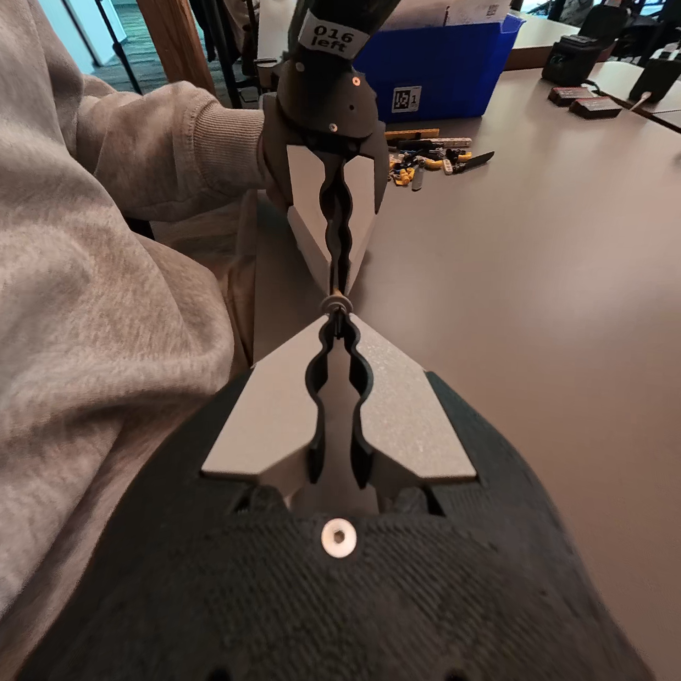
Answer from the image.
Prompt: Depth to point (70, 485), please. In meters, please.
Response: Estimated at 0.108 meters.

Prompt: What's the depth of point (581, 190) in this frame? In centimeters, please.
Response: Maybe 32.1 centimeters.

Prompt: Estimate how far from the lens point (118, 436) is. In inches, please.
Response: Around 5.5 inches.

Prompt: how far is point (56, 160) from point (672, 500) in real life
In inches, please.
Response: Somewhere around 14.7 inches.

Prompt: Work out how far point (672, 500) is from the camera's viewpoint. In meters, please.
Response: Roughly 0.148 meters from the viewpoint.

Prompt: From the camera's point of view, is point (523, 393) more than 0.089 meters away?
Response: yep

